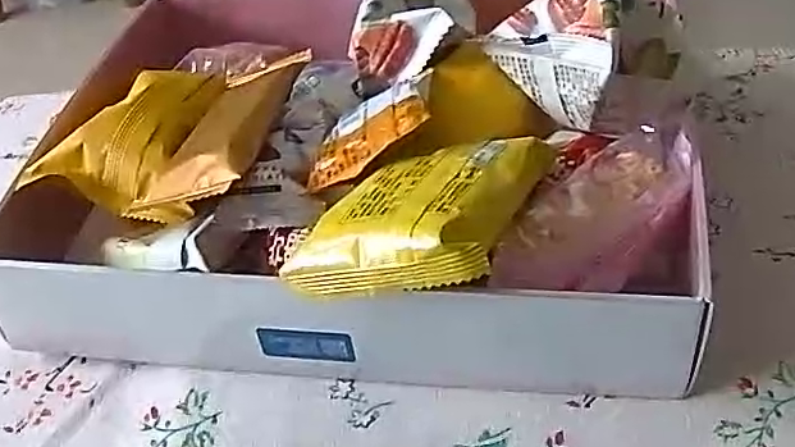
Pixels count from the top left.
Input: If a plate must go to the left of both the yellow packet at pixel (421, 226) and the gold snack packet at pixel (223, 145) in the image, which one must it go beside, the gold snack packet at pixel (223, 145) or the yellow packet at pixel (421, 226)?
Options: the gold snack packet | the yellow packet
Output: the gold snack packet
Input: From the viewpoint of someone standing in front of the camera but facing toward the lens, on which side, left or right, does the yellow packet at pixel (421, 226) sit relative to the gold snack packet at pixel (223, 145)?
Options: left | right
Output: left
